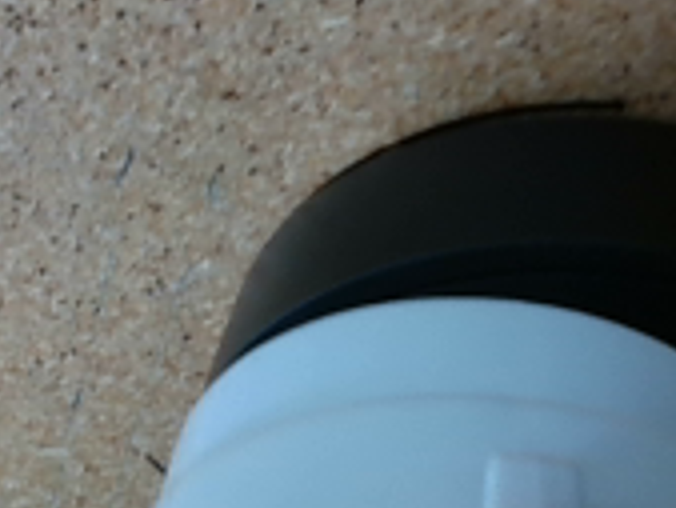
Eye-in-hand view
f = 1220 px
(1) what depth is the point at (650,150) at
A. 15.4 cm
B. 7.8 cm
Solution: A. 15.4 cm
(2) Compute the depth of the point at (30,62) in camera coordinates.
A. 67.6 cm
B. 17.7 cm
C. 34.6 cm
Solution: B. 17.7 cm
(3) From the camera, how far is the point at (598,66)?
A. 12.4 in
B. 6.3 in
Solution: B. 6.3 in
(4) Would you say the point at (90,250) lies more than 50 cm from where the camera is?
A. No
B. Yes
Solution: A. No
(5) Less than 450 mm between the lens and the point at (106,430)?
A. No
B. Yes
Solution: B. Yes
